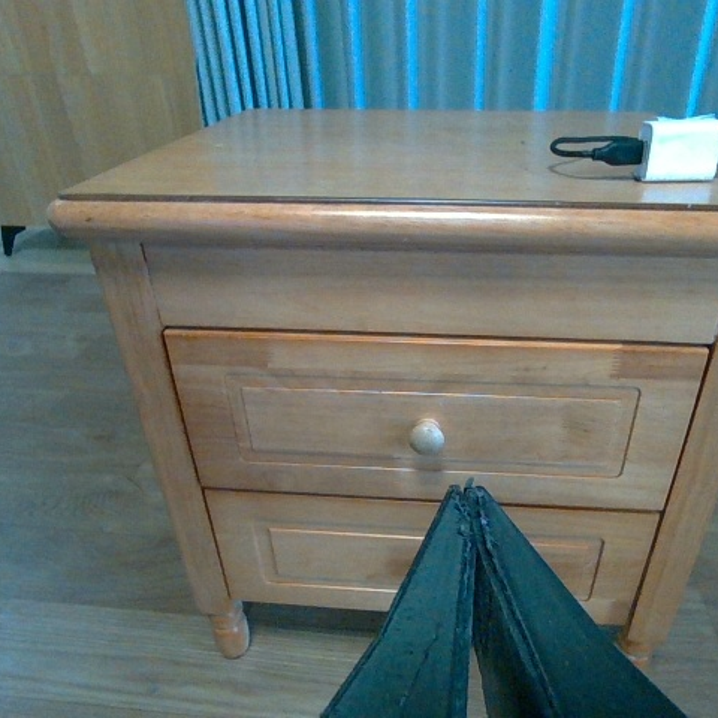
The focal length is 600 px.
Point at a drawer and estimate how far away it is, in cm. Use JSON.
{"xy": [554, 422], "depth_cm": 42.5}
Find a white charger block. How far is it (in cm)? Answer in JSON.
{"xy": [682, 148], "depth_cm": 37.2}
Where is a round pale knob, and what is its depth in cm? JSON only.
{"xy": [427, 440], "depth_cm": 41.8}
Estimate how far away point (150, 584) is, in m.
0.721
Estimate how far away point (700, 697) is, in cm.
59.0
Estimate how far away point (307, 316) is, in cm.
40.1
